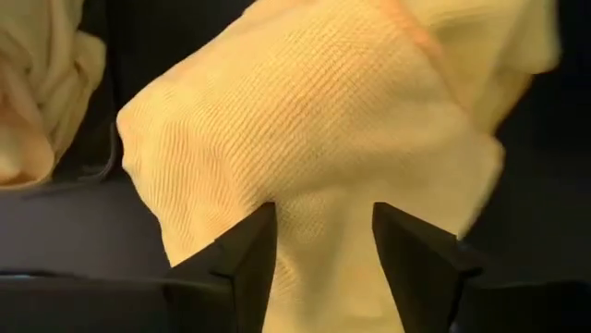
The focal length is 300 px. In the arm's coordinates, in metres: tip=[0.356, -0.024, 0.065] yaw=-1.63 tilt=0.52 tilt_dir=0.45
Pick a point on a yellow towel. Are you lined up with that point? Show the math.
Yellow towel: pixel (325, 116)
Spot straight below the gripper: (326, 221)
Offset right in the image ≈ 0.003 m
Offset up in the image ≈ 0.036 m
Image right, in the arm's axes = (cos(yaw), sin(yaw)) = (cos(-1.63), sin(-1.63)) = (-0.059, -0.998)
Image up, in the arm's axes = (-sin(yaw), cos(yaw)) = (0.998, -0.059)
Move = offset right · image right + offset up · image up = 0.003 · (-0.059, -0.998) + 0.036 · (0.998, -0.059) = (0.036, -0.005) m
New position = tip + move = (0.356, -0.024) + (0.036, -0.005) = (0.392, -0.029) m
Distance to move = √(0.036² + (-0.005)²) = 0.036 m
Lined up (within 0.02 m)? 0.036 ≥ 0.02, so no
